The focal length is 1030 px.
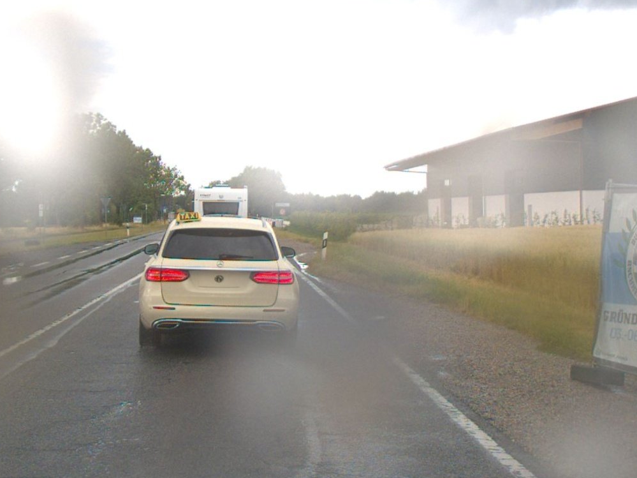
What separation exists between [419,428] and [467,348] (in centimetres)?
560

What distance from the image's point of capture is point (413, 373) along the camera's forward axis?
33.5ft

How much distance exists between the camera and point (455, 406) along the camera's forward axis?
28.4 ft

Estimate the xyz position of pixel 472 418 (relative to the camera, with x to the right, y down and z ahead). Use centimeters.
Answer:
(116, 130, 799)

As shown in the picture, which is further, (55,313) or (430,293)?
(430,293)

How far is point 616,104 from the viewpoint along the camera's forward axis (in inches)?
2804

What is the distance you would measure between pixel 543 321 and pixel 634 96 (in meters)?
59.1

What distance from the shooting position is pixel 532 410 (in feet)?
28.5

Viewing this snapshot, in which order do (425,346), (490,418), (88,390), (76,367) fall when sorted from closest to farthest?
(490,418)
(88,390)
(76,367)
(425,346)

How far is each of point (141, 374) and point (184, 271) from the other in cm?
115

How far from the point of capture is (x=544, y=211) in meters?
80.5

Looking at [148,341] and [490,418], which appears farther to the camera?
[148,341]

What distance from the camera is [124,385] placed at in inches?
363

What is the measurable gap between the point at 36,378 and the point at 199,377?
167 centimetres

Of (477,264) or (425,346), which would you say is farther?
(477,264)

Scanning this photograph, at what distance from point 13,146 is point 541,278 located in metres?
57.1

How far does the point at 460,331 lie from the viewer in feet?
49.4

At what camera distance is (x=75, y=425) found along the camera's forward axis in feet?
24.6

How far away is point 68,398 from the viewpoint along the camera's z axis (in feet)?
27.8

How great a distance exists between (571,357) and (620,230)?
310cm

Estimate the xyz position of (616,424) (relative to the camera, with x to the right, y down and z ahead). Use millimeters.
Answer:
(2388, 1418, 8521)

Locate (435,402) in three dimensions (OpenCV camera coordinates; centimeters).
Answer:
(96, 129, 868)

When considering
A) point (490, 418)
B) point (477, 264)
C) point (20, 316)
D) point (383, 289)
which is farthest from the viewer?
point (477, 264)
